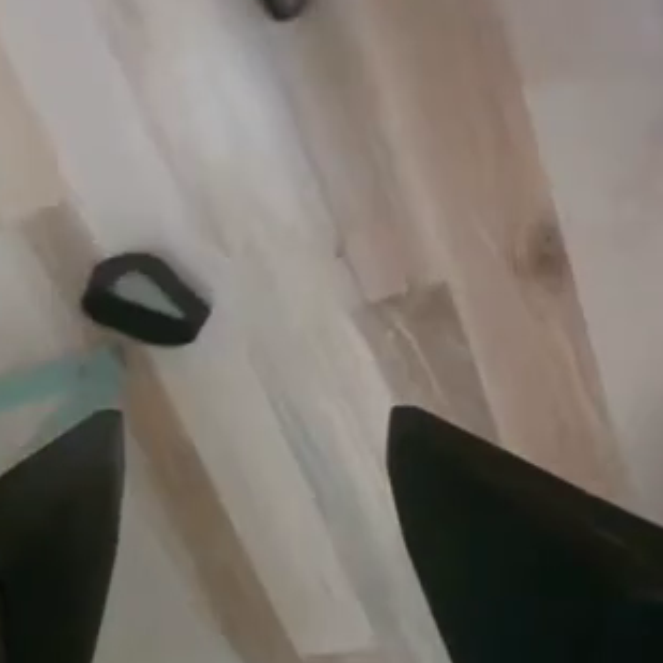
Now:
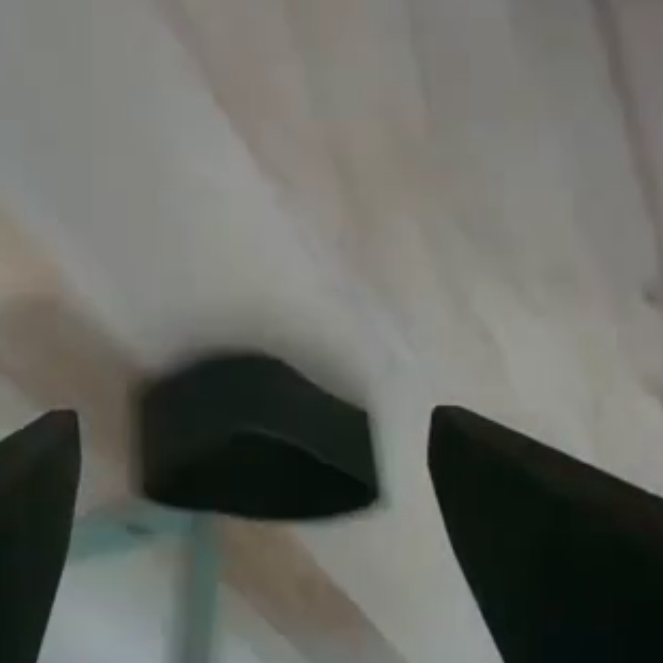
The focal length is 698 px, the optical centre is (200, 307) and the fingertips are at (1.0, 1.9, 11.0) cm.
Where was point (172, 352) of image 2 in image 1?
[113, 250]
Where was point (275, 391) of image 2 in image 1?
[155, 271]
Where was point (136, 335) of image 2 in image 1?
[98, 237]
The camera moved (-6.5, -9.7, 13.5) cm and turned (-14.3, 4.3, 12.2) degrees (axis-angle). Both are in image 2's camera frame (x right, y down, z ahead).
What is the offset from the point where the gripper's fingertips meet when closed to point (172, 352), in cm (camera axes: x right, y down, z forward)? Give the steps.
Same point in image 1: (113, 250)
Lens distortion: small
With the camera's turn undone = (113, 250) rotated by (14.3, -4.3, -12.2) degrees = (23, 94)
Disparity in y = 94 - 352 = -258 px
Pixels from centre = 94 - 307 = -213 px
Depth = (focal length · move down - pixels from centre · move ahead) / disparity = (698 · (-9.7) - (-213) · 13.5) / (-258) = (-6770.6 - (-2875.5)) / (-258) = -3895.1 / (-258) = 15.1 cm
Right of the camera = (x - centre x) · depth / focal length = (172 - 200) · 15.1 / 698 = -0.6 cm
Down from the camera = (y - centre y) · depth / focal length = (352 - 307) · 15.1 / 698 = 1.0 cm
Offset = (right, down, depth) - fingertips = (-0.6, 1.0, 15.1) - (1.0, 1.9, 11.0) = (-1.6, -0.9, 4.1) cm
Would the fingertips close on that exact spot? no
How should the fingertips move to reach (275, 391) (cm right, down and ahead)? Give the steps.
Same point in image 1: (155, 271)
Lens distortion: small
With the camera's turn undone = (155, 271) rotated by (14.3, -4.3, -12.2) degrees = (73, 107)
Disparity in y = 107 - 391 = -284 px
Pixels from centre = 107 - 307 = -200 px
Depth = (focal length · move down - pixels from centre · move ahead) / disparity = (698 · (-9.7) - (-200) · 13.5) / (-284) = (-6770.6 - (-2700)) / (-284) = -4070.6 / (-284) = 14.3 cm
Right of the camera = (x - centre x) · depth / focal length = (275 - 200) · 14.3 / 698 = 1.5 cm
Down from the camera = (y - centre y) · depth / focal length = (391 - 307) · 14.3 / 698 = 1.7 cm
Offset = (right, down, depth) - fingertips = (1.5, 1.7, 14.3) - (1.0, 1.9, 11.0) = (0.5, -0.2, 3.3) cm
Would the fingertips close on that exact spot? no
